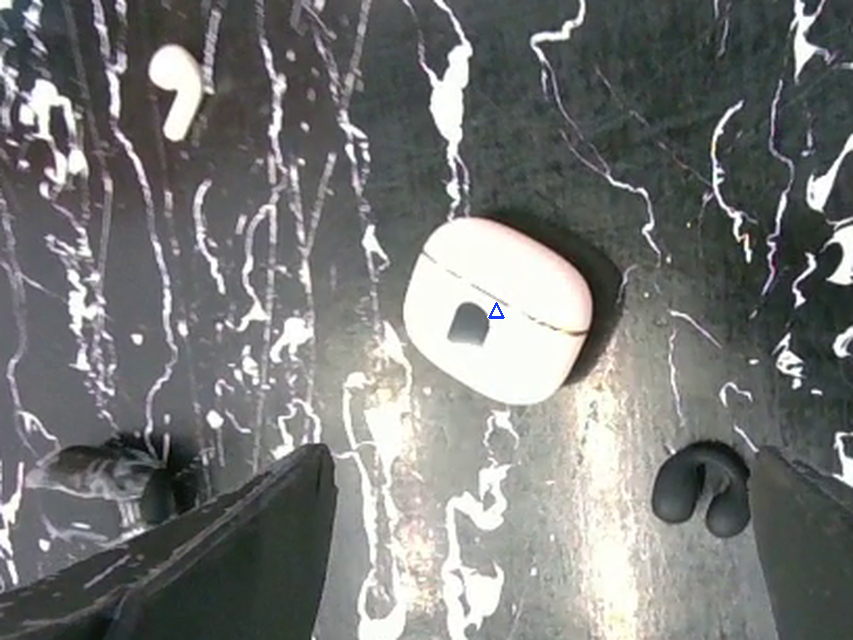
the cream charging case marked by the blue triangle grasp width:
5 cm
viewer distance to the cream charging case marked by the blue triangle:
22 cm
